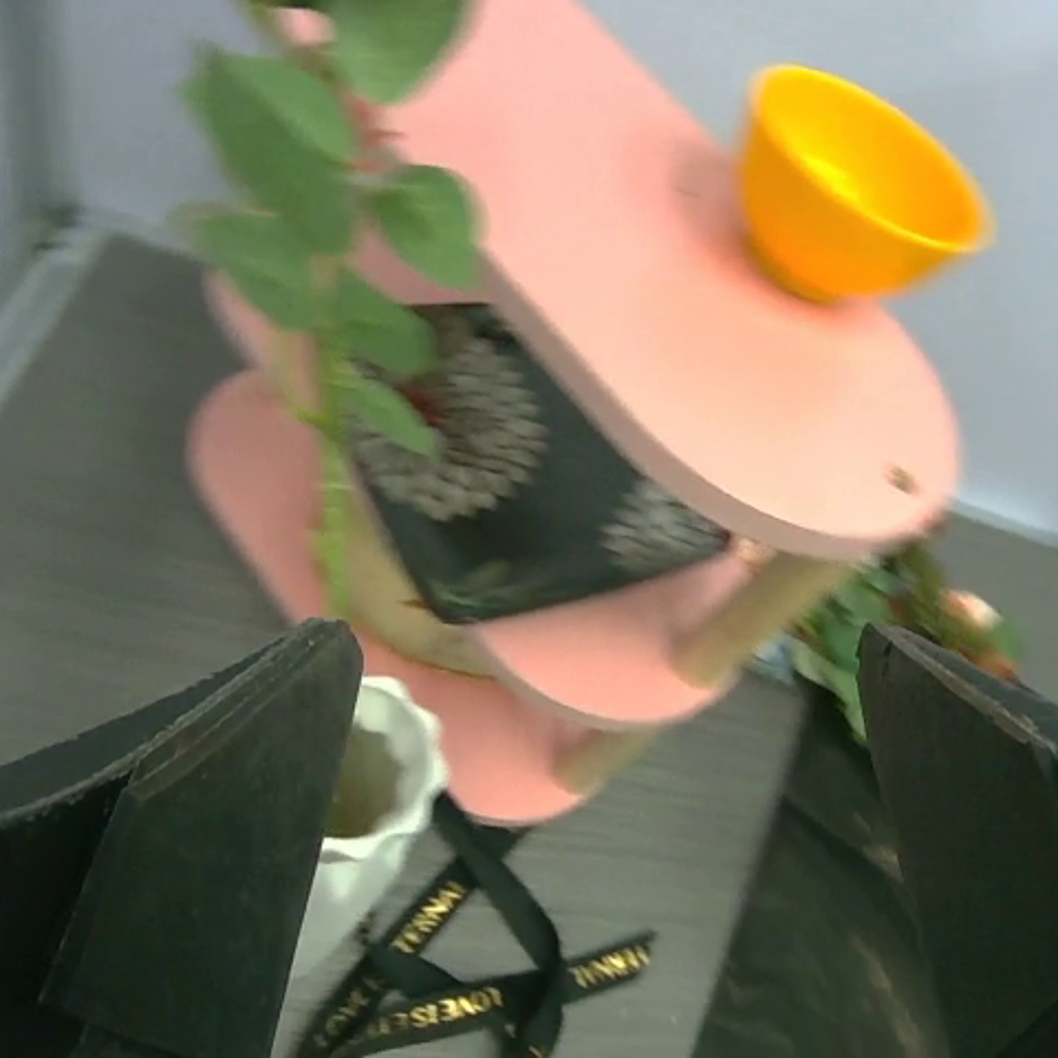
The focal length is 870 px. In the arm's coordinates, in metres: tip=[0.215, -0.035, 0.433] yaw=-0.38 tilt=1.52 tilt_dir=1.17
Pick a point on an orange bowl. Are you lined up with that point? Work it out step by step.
Orange bowl: at (832, 221)
Spot straight below the gripper: (303, 1001)
Error right in the picture ≈ 0.098 m
Error up in the picture ≈ 0.209 m
Picture right, in the arm's axes = (cos(yaw), sin(yaw)) = (cos(-0.38), sin(-0.38)) = (0.929, -0.371)
Picture up, in the arm's axes = (-sin(yaw), cos(yaw)) = (0.371, 0.929)
Move = error right · picture right + error up · picture up = 0.098 · (0.929, -0.371) + 0.209 · (0.371, 0.929) = (0.169, 0.158) m
Target = tip + move = (0.215, -0.035) + (0.169, 0.158) = (0.384, 0.123) m
Distance to move = √(0.169² + 0.158²) = 0.231 m
Lined up (within 0.02 m)? 0.231 ≥ 0.02, so no
